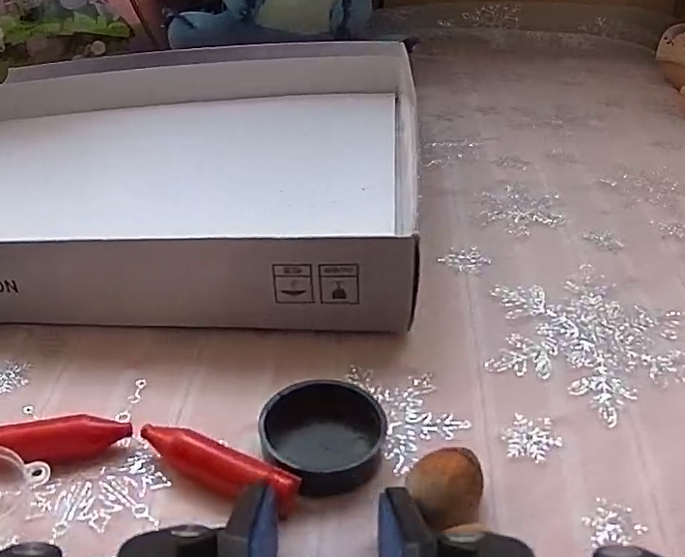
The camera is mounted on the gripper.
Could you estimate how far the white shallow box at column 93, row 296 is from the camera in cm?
22.9 centimeters
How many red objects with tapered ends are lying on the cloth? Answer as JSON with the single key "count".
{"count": 2}
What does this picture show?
A pale pink cloth with shiny snowflakes holds an open white box, red tapered objects, a round black dish-like item and a brown rounded object, with gripper fingers at the bottom edge.
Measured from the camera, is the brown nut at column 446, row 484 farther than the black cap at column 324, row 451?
No
